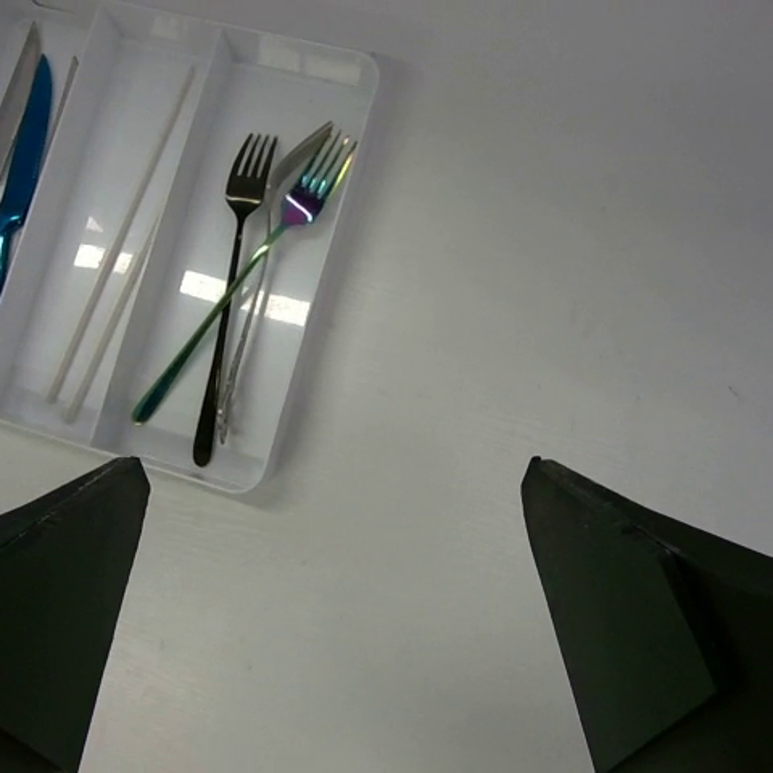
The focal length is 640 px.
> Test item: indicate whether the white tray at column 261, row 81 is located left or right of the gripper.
Left.
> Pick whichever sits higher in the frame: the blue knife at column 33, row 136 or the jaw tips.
The blue knife at column 33, row 136.
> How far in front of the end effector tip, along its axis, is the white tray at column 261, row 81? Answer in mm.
328 mm.
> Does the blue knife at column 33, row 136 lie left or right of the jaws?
Left.
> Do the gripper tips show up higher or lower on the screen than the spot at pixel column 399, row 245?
Lower.
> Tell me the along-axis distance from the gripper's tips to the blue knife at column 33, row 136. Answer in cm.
30.9 cm.
